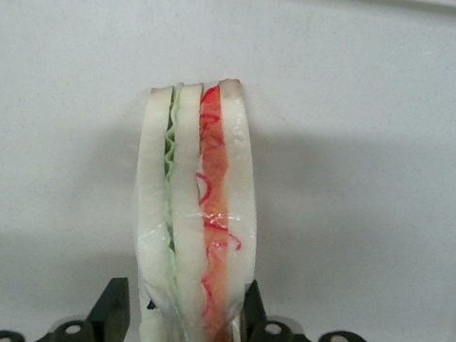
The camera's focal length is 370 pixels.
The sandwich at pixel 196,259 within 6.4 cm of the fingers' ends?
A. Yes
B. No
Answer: A.
